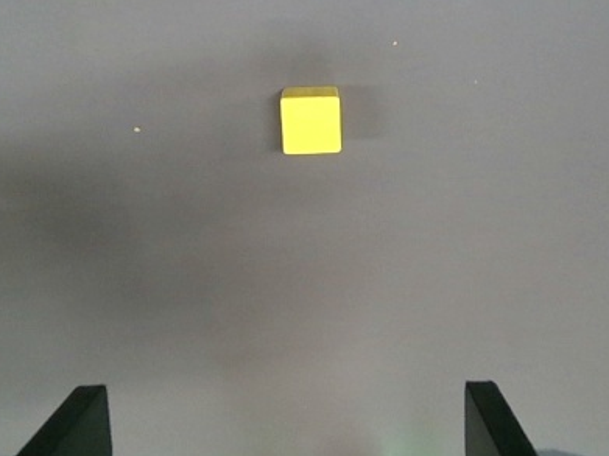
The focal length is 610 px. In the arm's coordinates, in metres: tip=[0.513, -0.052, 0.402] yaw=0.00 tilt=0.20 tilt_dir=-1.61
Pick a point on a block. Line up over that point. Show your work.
Block: at (310, 122)
Going straight down, the gripper lands at: (312, 114)
Error right in the picture ≈ -0.001 m
Error up in the picture ≈ -0.006 m
Picture right, in the arm's axes = (cos(yaw), sin(yaw)) = (cos(0.00), sin(0.00)) = (1.000, 0.000)
Picture up, in the arm's axes = (-sin(yaw), cos(yaw)) = (0.000, 1.000)
Move = error right · picture right + error up · picture up = -0.001 · (1.000, 0.000) + (-0.006) · (0.000, 1.000) = (-0.001, -0.006) m
Target = tip + move = (0.513, -0.052) + (-0.001, -0.006) = (0.512, -0.058) m
Distance to move = √((-0.001)² + (-0.006)²) = 0.006 m
Lined up already (within 0.02 m)? 0.006 < 0.02, so yes
